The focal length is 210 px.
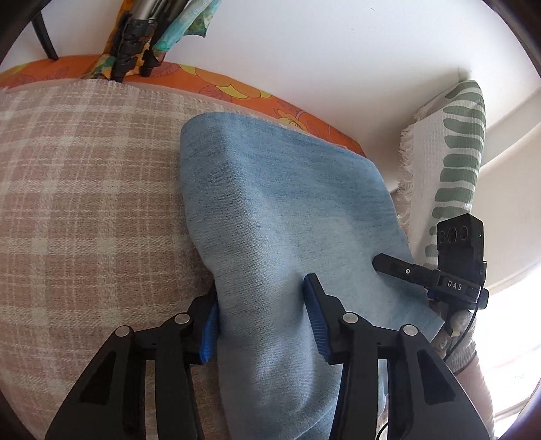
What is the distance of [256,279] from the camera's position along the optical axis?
0.091 metres

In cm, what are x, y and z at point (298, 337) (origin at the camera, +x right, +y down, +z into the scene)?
(1.6, 5.6, 9.0)

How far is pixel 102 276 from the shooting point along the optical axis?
82 millimetres

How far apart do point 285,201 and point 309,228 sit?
2.6cm

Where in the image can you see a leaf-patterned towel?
(453,149)

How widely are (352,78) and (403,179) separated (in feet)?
0.802

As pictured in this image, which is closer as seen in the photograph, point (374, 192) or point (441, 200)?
point (374, 192)

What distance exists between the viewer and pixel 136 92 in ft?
0.450

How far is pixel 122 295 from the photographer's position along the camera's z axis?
0.085m

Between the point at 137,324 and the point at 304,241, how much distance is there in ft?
0.369

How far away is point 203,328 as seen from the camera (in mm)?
71

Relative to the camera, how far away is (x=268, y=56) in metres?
0.226

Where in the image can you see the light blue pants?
(271,210)

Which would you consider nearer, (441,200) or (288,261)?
(288,261)

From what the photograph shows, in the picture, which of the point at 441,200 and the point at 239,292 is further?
the point at 441,200

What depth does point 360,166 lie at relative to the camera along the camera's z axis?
199 millimetres

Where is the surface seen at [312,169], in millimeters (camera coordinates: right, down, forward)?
(38, -44, 163)

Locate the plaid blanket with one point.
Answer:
(85,203)

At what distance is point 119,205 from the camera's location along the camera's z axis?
0.102 m

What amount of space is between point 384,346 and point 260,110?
285mm

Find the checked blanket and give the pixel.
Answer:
(85, 186)
